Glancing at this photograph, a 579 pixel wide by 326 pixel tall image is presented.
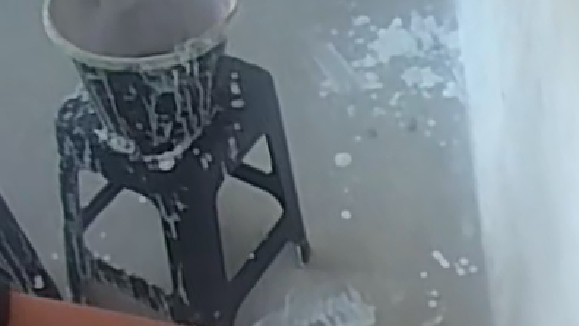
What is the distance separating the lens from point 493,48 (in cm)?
172.7

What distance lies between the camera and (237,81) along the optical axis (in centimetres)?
154.8

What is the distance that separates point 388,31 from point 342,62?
0.135m

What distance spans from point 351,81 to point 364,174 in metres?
0.321

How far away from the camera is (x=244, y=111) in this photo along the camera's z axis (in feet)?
5.134

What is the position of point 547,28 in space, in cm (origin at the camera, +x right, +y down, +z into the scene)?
(39.7, -20.7, 156.3)

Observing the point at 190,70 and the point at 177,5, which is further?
the point at 177,5

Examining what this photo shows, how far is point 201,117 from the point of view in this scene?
1.501m

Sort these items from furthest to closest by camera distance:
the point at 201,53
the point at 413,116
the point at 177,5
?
the point at 413,116 > the point at 177,5 > the point at 201,53

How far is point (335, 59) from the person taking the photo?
91.65 inches

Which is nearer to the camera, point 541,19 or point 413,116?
point 541,19

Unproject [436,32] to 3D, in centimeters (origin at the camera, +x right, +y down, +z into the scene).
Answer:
(33.6, -29.9, 231.5)

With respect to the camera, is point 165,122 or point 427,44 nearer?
point 165,122

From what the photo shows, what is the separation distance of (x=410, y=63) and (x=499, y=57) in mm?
599

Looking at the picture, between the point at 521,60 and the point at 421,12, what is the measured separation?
0.721 meters

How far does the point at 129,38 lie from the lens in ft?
5.159

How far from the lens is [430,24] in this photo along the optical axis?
231.9cm

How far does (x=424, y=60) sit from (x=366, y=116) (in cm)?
21.1

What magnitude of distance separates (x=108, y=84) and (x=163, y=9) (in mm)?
191

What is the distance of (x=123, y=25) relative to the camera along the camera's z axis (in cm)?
157.0

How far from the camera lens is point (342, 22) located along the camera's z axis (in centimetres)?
252.1

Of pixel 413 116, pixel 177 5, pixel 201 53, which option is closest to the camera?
pixel 201 53

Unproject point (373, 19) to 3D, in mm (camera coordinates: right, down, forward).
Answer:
(200, -342, 2396)
